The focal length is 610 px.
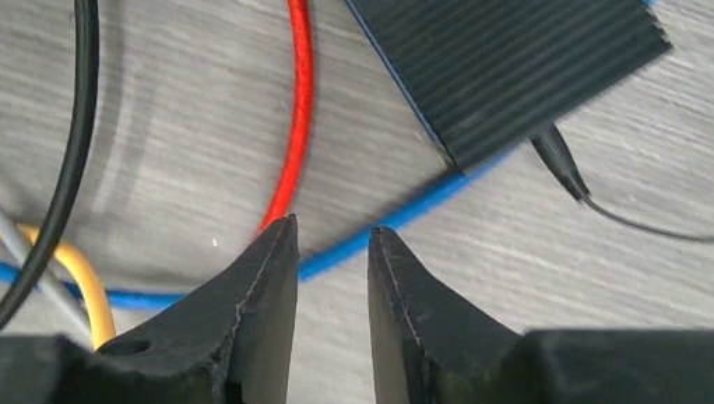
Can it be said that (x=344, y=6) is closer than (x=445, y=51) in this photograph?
No

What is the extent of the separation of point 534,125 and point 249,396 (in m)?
0.110

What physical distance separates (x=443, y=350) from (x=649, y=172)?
156 mm

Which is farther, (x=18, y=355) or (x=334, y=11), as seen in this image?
(x=334, y=11)

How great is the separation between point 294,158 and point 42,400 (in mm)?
162

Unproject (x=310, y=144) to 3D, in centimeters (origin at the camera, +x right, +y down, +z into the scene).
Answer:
(-1.5, -1.9, 19.9)

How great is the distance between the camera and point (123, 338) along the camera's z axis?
7.9 centimetres

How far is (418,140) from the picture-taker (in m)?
0.199

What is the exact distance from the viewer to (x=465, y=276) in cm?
21.1

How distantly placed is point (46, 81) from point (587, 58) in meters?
0.167

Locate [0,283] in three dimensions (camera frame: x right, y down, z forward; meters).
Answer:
(-0.127, 0.029, 0.211)

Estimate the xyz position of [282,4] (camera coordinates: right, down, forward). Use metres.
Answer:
(-0.024, -0.063, 0.188)

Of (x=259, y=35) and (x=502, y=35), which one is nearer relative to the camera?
(x=502, y=35)

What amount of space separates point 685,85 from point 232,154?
5.85 inches

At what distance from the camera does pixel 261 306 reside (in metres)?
0.098

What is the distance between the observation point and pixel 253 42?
0.191m

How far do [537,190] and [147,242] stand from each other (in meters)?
0.134

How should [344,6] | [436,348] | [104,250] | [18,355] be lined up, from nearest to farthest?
[18,355], [436,348], [344,6], [104,250]

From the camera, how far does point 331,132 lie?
19.8 centimetres

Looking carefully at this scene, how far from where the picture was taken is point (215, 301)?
0.311ft

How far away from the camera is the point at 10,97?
0.639 ft

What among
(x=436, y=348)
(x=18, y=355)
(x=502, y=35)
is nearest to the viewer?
(x=18, y=355)

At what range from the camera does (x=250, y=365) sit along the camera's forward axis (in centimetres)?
8.7
